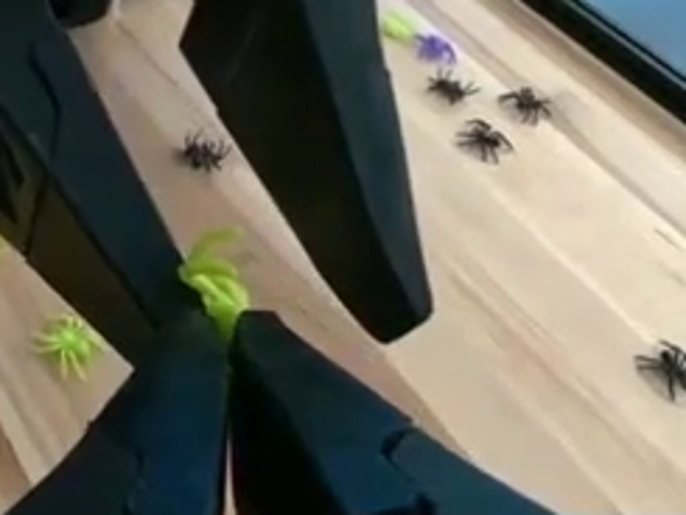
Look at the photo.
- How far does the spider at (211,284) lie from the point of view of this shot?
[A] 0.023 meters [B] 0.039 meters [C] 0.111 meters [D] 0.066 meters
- [C]
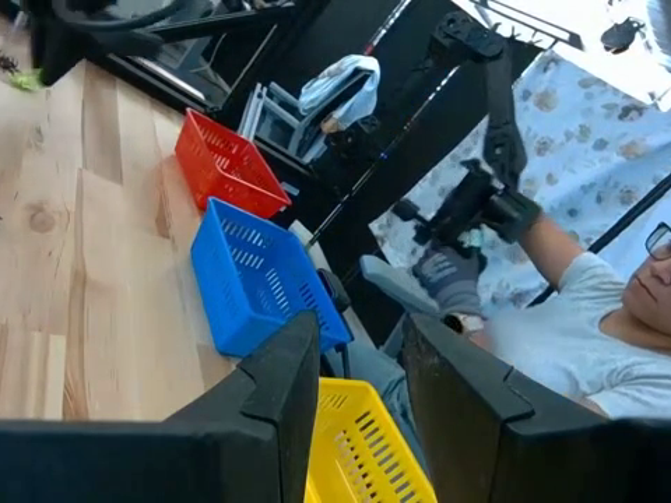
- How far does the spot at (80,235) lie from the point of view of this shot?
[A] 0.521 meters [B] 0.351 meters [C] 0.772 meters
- [B]
